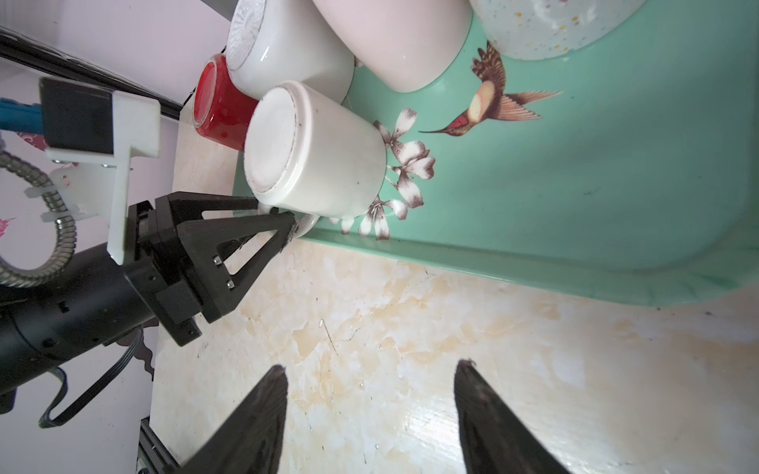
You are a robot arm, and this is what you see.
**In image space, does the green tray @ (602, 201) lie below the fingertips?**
No.

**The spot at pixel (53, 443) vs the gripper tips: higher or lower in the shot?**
Lower.

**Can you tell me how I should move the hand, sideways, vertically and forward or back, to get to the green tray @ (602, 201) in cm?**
11.4 centimetres right / 4.0 centimetres up / 6.1 centimetres forward.

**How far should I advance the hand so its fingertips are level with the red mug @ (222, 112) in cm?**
22.7 centimetres.

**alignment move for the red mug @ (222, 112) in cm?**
15.2 centimetres left / 6.5 centimetres up.

